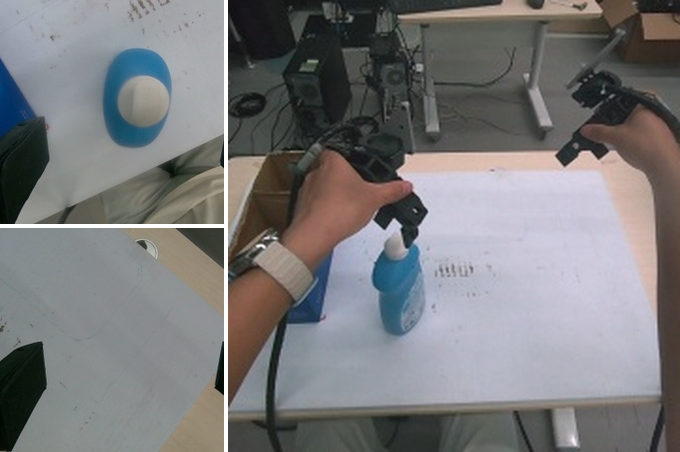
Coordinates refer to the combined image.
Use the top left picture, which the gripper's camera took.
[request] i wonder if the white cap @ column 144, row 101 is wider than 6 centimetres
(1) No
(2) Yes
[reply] (1)
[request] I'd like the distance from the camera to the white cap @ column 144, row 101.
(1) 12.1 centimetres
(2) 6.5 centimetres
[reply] (1)
